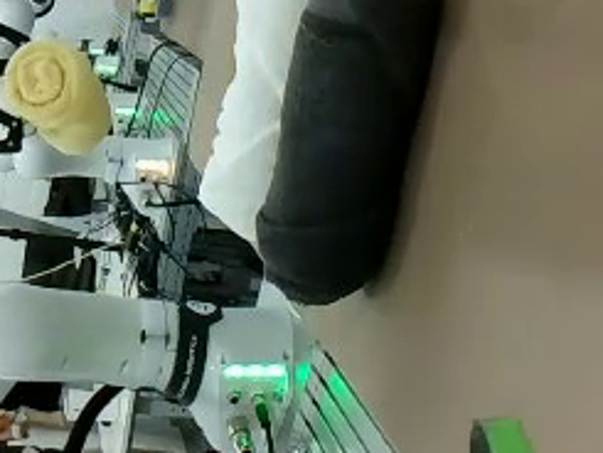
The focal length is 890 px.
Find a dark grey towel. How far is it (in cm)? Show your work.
Position in the image: (370, 23)
Edges: (282, 117), (409, 144)
Span in the image = √((409 - 282)² + (144 - 117)²) = 130 px
Physical span ≈ 7.8 cm
Distance = focal length × physical span / span in the image = 890 × 7.8 / 130 = 53.4 cm
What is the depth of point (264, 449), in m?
1.059
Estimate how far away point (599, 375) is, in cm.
33.1
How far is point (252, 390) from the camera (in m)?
1.041
